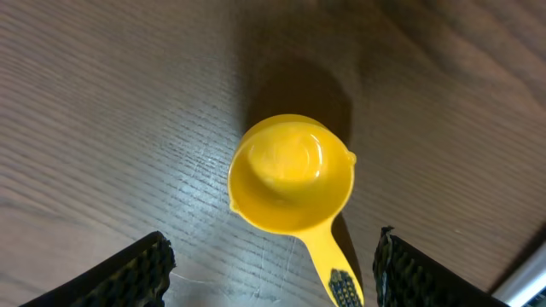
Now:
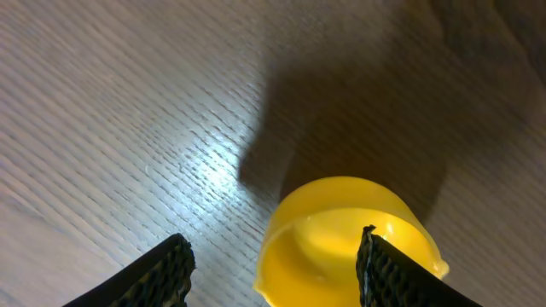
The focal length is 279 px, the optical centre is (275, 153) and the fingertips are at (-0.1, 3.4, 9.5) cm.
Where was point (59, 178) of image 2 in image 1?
[67, 180]
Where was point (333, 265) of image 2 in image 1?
[289, 191]
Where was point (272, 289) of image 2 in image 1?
[245, 209]
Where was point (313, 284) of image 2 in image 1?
[278, 207]
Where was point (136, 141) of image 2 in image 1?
[121, 134]
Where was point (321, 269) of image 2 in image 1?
[280, 194]
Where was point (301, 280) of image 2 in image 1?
[268, 202]
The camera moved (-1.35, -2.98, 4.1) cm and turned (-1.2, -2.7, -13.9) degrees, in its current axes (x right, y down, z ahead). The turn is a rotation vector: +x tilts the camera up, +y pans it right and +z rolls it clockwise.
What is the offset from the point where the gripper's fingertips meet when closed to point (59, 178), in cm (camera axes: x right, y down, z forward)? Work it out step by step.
Match in image 1: (67, 180)
Lens distortion: small
Corrected for the turn = (67, 180) rotated by (1.2, 2.7, 13.9) degrees = (87, 126)
Parallax in y = 126 − 178 = -52 px
Pixels from centre = 126 − 153 = -27 px
Depth = (focal length × move down − pixels from centre × move ahead) / parallax = (279 × (-2.98) − (-27) × 4.1) / (-52) = (-831.42 − (-110.7)) / (-52) = -720.72 / (-52) = 13.9 cm
Right of the camera ≈ -11.0 cm
Down from the camera ≈ 1.3 cm
Offset = (right, down, depth) − fingertips = (-11.0, 1.3, 13.9) − (-0.1, 3.4, 9.5) = (-10.9, -2.1, 4.4) cm
Between the fingers? no
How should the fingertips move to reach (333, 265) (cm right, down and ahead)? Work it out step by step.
Match in image 1: (289, 191)
Lens distortion: small
Corrected for the turn = (289, 191) rotated by (1.2, 2.7, 13.9) degrees = (293, 189)
Parallax in y = 189 − 265 = -76 px
Pixels from centre = 189 − 153 = 36 px
Depth = (focal length × move down − pixels from centre × move ahead) / parallax = (279 × (-2.98) − 36 × 4.1) / (-76) = (-831.42 − 147.6) / (-76) = -979.02 / (-76) = 12.9 cm
Right of the camera = (x − centre x) × depth / focal length = (333 − 275) × 12.9 / 279 = 2.7 cm
Down from the camera = (y − centre y) × depth / focal length = (265 − 153) × 12.9 / 279 = 5.2 cm
Offset = (right, down, depth) − fingertips = (2.7, 5.2, 12.9) − (-0.1, 3.4, 9.5) = (2.8, 1.8, 3.4) cm
Between the fingers? no
